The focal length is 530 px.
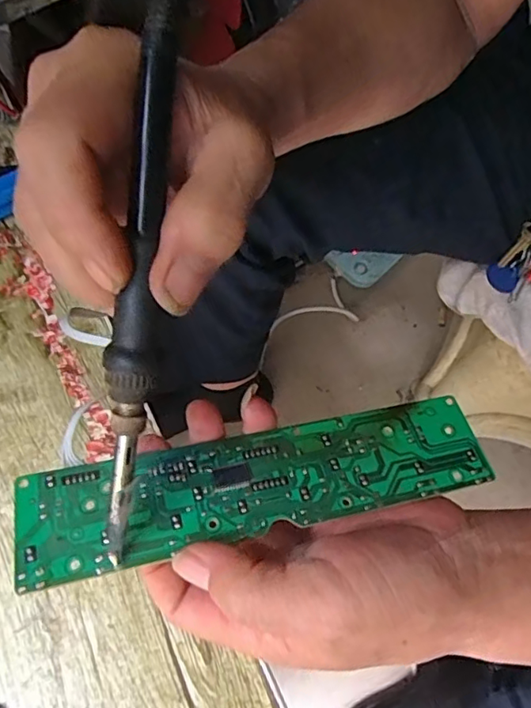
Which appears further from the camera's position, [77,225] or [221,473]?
[221,473]

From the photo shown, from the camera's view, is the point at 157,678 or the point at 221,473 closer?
the point at 221,473

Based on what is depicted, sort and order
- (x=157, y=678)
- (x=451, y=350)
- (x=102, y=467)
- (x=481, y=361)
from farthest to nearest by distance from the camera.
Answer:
(x=451, y=350), (x=481, y=361), (x=157, y=678), (x=102, y=467)

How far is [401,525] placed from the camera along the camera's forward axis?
0.222 meters

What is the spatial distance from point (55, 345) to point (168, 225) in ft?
0.594

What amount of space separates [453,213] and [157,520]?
1.044 ft

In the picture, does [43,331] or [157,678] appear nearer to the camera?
[157,678]

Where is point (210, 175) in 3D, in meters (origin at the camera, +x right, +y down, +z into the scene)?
(-0.018, -0.060, 0.178)

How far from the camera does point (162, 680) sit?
0.861 feet

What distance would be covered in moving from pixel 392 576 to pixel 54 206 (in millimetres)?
167

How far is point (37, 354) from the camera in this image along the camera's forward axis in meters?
0.321

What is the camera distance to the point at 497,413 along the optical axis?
68.7cm

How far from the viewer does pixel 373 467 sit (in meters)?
0.246

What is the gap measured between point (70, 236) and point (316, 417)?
675 mm

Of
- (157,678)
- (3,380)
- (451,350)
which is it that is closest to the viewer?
(157,678)

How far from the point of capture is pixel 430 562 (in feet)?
0.662

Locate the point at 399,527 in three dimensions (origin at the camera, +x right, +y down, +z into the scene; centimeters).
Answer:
(5.5, 7.1, 22.1)

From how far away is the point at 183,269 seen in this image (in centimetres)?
17.5

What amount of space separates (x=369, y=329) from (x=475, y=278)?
0.305 meters

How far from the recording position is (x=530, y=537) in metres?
0.226

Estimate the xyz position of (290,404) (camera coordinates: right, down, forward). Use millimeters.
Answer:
(37, 76, 802)

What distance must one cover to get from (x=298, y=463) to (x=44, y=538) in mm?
109

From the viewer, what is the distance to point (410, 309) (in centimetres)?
87.4
